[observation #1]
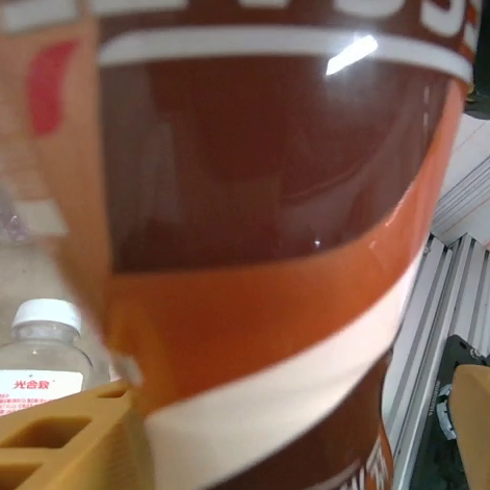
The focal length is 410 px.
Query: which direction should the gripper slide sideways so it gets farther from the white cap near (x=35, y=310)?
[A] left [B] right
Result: B
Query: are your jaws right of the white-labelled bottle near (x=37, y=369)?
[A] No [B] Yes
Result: B
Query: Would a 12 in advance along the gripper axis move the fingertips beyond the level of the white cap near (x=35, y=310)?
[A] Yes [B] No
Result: A
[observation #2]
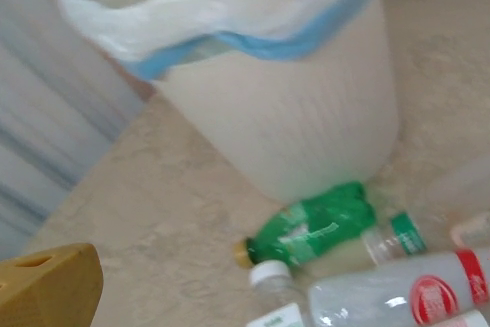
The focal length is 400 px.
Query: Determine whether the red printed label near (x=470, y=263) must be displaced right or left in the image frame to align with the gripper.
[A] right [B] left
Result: B
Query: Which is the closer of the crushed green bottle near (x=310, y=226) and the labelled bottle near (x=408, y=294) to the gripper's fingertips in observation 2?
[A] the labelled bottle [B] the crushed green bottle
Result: A
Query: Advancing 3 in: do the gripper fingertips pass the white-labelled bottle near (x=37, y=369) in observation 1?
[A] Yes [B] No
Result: B
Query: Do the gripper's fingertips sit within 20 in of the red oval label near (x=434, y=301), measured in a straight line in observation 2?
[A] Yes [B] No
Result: A
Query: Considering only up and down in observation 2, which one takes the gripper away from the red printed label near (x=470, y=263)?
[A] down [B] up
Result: B
